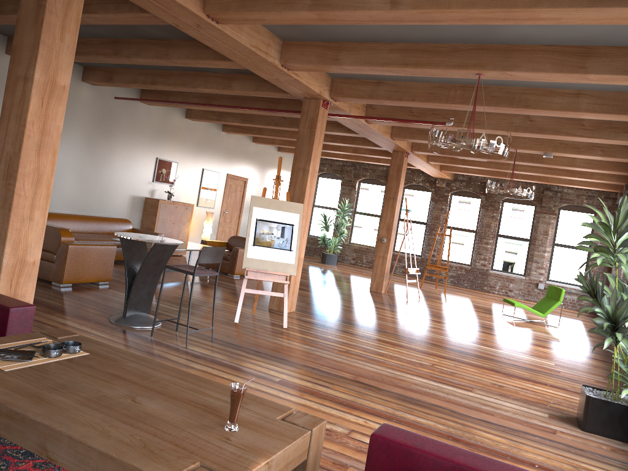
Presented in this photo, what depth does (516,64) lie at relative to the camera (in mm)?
5209

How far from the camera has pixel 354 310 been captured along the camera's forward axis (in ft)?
29.2

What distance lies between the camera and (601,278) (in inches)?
559

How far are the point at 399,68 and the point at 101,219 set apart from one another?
6.90m

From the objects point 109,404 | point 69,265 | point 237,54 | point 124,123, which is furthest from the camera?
point 124,123

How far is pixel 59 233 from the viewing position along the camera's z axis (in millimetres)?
7007

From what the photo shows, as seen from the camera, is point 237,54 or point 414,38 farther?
point 237,54

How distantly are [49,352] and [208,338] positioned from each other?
308 cm

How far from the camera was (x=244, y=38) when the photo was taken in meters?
5.65

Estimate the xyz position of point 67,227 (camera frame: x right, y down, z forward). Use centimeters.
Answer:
(-434, 30, 954)

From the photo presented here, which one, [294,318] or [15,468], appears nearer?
[15,468]

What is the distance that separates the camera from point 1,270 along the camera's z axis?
372 cm

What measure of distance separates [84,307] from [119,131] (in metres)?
5.52

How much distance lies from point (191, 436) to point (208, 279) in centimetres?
764

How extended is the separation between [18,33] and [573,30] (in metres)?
4.41

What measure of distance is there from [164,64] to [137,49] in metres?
0.38

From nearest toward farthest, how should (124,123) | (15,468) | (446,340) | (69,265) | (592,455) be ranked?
(15,468) → (592,455) → (69,265) → (446,340) → (124,123)

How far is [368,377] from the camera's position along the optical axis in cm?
522

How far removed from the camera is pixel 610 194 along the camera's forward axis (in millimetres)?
14218

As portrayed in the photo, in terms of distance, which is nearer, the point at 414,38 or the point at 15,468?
the point at 15,468

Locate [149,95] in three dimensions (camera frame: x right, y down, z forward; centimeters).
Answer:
(-333, -232, 1099)

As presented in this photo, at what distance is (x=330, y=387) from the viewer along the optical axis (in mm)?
4710

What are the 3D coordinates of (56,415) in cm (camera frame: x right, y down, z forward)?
(-98, 78, 207)
